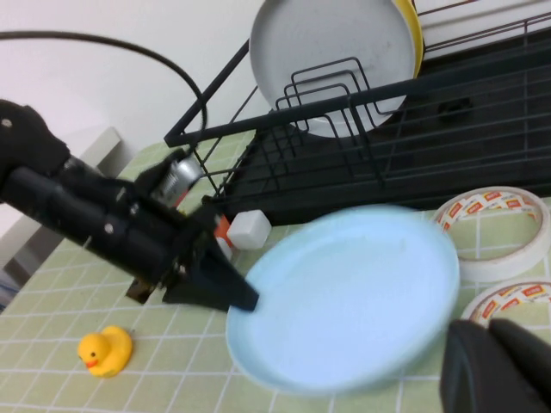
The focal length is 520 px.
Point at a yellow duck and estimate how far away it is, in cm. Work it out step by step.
Location: (106, 350)
Endpoints: (95, 333), (121, 369)
Span in pixels = √((121 - 95)² + (369 - 333)²) = 44 px
Real span ≈ 4.2 cm
Depth = focal length × real span / span in pixels = 520 × 4.2 / 44 = 49.6 cm
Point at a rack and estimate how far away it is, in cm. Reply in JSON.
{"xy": [405, 167], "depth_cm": 51.1}
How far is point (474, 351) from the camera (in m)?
0.099
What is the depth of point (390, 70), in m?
0.575
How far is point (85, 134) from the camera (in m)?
0.998
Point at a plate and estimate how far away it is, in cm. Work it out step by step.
Location: (358, 288)
Endpoints: (247, 375), (440, 231)
Span in pixels = √((440 - 247)² + (375 - 231)²) = 241 px
Real span ≈ 17.8 cm
Depth = focal length × real span / span in pixels = 520 × 17.8 / 241 = 38.4 cm
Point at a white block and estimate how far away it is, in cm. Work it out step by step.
Location: (250, 230)
Endpoints: (229, 229), (270, 229)
Span in pixels = 270 - 229 = 41 px
Real span ≈ 4.4 cm
Depth = focal length × real span / span in pixels = 520 × 4.4 / 41 = 55.8 cm
